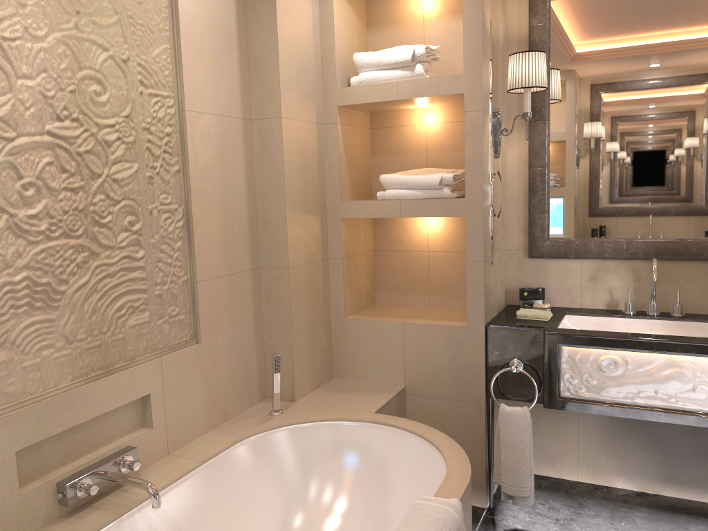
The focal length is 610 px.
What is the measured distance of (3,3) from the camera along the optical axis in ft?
5.38

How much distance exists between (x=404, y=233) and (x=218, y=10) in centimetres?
139

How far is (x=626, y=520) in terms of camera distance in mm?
2657

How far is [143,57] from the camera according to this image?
6.89 ft

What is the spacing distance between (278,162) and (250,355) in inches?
33.2

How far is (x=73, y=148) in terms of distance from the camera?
1858 millimetres

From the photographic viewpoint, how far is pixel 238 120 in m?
2.55

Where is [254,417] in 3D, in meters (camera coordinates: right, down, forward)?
(-0.41, 0.63, 2.55)

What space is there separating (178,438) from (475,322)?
132cm

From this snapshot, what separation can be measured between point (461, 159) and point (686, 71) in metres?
1.03

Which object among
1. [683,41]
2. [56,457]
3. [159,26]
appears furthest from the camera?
[683,41]

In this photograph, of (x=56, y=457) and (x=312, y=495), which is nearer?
(x=56, y=457)

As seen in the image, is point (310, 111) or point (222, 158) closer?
point (222, 158)

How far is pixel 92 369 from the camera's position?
6.36 feet

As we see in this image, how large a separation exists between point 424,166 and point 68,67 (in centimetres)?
176

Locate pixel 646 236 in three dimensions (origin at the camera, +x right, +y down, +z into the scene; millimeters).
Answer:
(1336, -134, 2804)

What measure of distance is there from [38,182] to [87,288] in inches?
14.0

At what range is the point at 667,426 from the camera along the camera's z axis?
2811mm

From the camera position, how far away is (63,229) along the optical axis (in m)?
1.83

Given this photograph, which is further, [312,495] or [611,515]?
[611,515]

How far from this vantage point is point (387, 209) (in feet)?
9.25

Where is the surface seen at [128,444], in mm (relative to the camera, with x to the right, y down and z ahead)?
(-750, 596, 2045)

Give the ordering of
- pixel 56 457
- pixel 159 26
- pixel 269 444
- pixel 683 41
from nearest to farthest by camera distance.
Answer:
pixel 56 457, pixel 159 26, pixel 269 444, pixel 683 41
